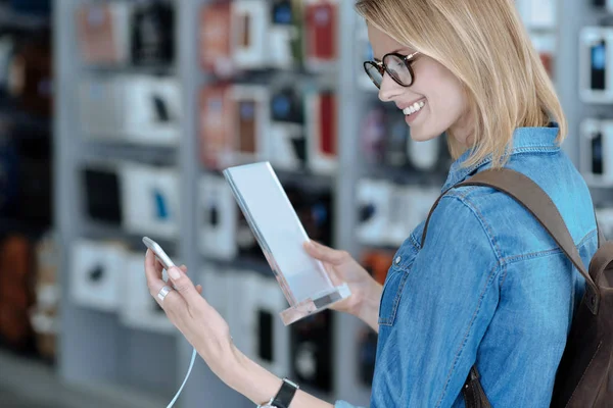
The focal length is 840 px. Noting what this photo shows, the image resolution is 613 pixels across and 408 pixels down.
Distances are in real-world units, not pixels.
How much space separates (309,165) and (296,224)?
7.01 ft

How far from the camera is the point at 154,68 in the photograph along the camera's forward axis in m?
4.68

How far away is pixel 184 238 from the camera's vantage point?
13.7ft

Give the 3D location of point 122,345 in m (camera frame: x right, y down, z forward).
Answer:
(-1.11, 0.85, 5.07)

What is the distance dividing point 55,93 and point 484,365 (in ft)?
12.8

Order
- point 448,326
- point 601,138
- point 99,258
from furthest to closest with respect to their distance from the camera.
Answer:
1. point 99,258
2. point 601,138
3. point 448,326

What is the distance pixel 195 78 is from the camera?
411cm

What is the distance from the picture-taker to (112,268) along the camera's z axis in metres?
4.55

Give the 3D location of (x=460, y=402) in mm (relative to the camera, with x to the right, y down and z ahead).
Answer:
(242, 312, 1324)

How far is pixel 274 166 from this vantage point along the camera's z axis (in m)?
4.05

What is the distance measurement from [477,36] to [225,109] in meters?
2.81

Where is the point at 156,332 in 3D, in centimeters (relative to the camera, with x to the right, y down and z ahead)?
(-88, 75, 493)

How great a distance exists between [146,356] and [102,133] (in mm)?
1378

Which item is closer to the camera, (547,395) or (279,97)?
(547,395)

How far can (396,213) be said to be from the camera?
12.0 ft

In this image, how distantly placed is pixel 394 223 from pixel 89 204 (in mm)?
1875

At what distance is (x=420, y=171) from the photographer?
3.88 meters

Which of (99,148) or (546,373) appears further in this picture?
(99,148)

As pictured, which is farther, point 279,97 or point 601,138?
point 279,97

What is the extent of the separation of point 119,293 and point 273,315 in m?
1.04

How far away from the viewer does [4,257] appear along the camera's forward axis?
521 centimetres

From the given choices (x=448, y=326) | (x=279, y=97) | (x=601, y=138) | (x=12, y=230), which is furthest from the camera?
(x=12, y=230)

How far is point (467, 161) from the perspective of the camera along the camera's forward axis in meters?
1.34
